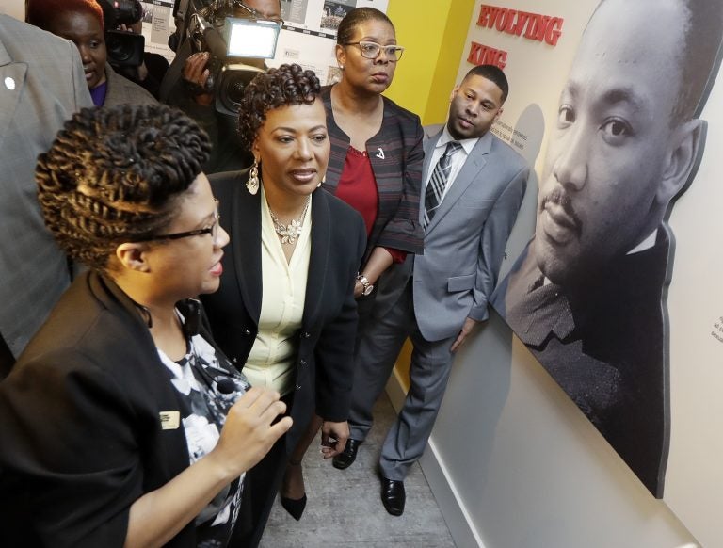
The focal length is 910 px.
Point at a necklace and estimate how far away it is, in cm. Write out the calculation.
Location: (291, 227)
Opposite edges: (280, 237), (311, 195)
Span in the image = sqrt((311 - 280)**2 + (237 - 195)**2) = 52 px
Physical span ~ 12.6 cm
Distance = focal length * physical span / span in the image = 910 * 12.6 / 52 = 220.5 cm
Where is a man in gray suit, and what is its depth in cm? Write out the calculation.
Location: (440, 272)
Opposite edges: (387, 509), (500, 72)
Span in the image = sqrt((500 - 387)**2 + (509 - 72)**2) = 451 px
Physical span ~ 137.1 cm
Distance = focal length * physical span / span in the image = 910 * 137.1 / 451 = 276.6 cm
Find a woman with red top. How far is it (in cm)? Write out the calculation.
Location: (372, 169)
Opposite edges: (300, 497), (379, 11)
Span in the image = sqrt((379 - 300)**2 + (497 - 11)**2) = 492 px
Physical span ~ 142.4 cm
Distance = focal length * physical span / span in the image = 910 * 142.4 / 492 = 263.4 cm
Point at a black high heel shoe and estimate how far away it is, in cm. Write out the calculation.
Location: (294, 502)
Opposite edges: (293, 462), (295, 519)
Span in the image = sqrt((295 - 293)**2 + (519 - 462)**2) = 57 px
Physical span ~ 17.5 cm
Distance = focal length * physical span / span in the image = 910 * 17.5 / 57 = 279.4 cm
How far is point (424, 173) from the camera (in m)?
2.781
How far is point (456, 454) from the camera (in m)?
2.984
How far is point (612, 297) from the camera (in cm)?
225.8
